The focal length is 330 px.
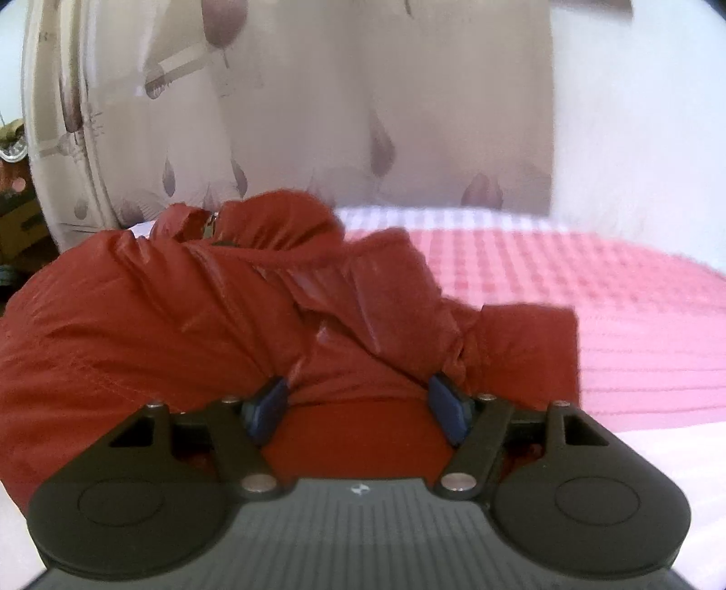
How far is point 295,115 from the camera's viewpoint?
0.434 m

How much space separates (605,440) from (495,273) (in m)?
0.275

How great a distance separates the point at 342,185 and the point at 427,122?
0.542 feet

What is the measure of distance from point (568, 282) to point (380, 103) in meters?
0.308

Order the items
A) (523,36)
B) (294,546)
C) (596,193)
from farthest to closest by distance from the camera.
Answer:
1. (596,193)
2. (523,36)
3. (294,546)

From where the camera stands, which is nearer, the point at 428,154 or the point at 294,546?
the point at 294,546

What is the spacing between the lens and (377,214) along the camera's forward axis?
1.554 feet

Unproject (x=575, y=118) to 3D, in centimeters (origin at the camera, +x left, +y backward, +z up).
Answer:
(-27.1, -31.6, 23.3)

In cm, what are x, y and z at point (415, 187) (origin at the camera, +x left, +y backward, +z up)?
(-7.6, -43.8, 15.9)

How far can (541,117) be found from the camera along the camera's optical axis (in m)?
0.326

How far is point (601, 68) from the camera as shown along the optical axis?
26.4cm

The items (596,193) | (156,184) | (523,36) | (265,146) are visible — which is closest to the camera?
(523,36)

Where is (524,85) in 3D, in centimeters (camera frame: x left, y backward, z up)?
(-19.7, -30.9, 26.1)

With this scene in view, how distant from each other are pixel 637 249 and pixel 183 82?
0.810 m

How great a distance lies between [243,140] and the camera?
0.480 m

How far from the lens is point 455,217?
1.402 ft

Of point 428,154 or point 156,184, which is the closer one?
point 428,154

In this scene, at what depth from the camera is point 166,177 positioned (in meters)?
0.640

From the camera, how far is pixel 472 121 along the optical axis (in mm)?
358

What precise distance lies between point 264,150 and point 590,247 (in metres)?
0.485

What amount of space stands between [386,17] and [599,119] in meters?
0.292

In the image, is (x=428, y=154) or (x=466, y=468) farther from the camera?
(x=428, y=154)

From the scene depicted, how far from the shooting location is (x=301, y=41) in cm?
36.0
